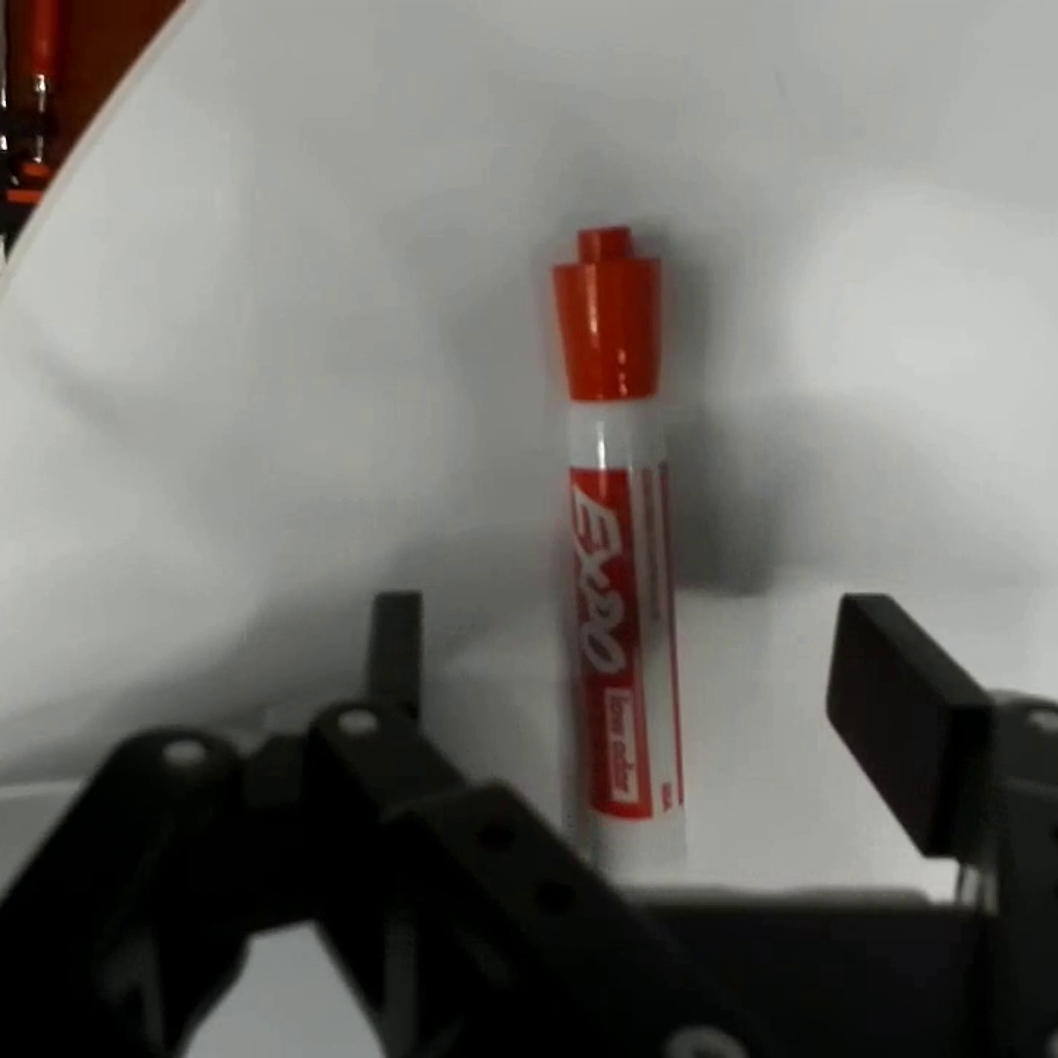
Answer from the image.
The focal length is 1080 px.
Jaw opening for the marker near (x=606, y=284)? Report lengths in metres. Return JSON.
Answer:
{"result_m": 0.017}
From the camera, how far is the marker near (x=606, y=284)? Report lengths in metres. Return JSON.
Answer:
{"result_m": 0.179}
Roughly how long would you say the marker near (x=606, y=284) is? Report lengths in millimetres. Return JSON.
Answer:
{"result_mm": 121}
